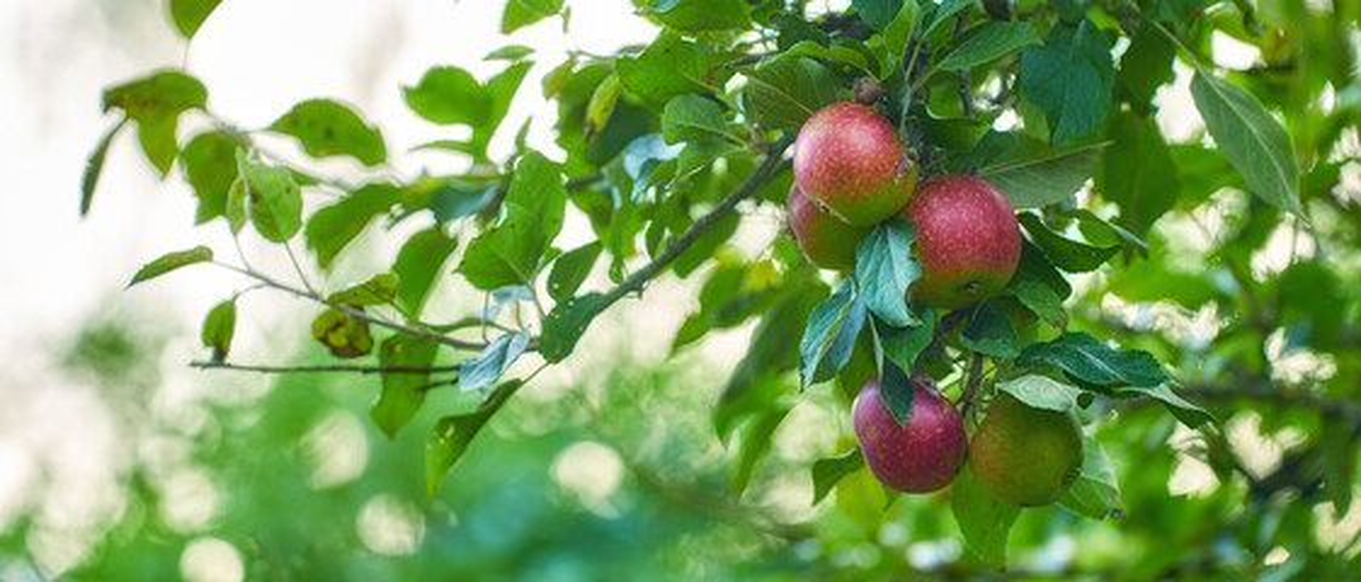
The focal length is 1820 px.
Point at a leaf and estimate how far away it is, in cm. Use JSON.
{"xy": [1095, 362], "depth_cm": 89.5}
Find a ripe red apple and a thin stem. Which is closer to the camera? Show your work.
Ripe red apple: pixel (964, 241), depth ≈ 90.1 cm
Thin stem: pixel (326, 369), depth ≈ 117.4 cm
Comparison: 90.1 < 117.4
Answer: ripe red apple
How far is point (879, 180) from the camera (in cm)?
90.4
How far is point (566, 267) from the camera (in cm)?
111.8
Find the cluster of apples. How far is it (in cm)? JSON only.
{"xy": [954, 277], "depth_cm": 92.0}
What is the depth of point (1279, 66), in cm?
134.9
